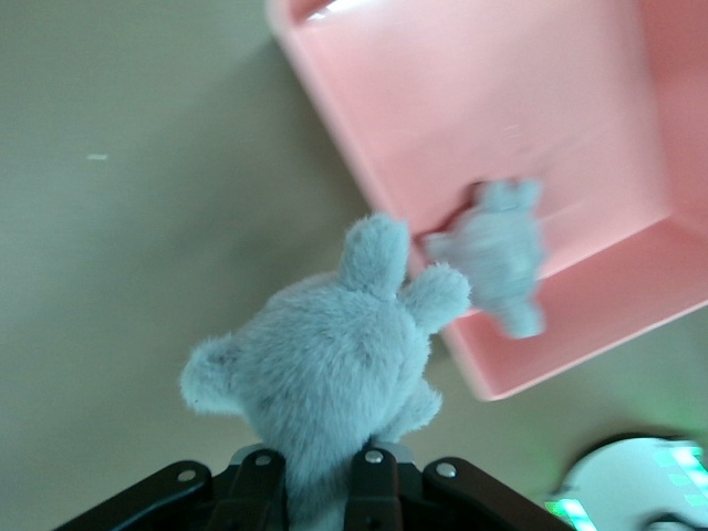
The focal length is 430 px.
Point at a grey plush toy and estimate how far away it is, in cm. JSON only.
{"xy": [321, 373], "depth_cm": 12.5}
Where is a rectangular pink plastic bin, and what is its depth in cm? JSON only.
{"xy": [438, 96], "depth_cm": 32.7}
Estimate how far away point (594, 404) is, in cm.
50.7
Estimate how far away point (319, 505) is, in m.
0.113
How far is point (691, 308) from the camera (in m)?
0.327
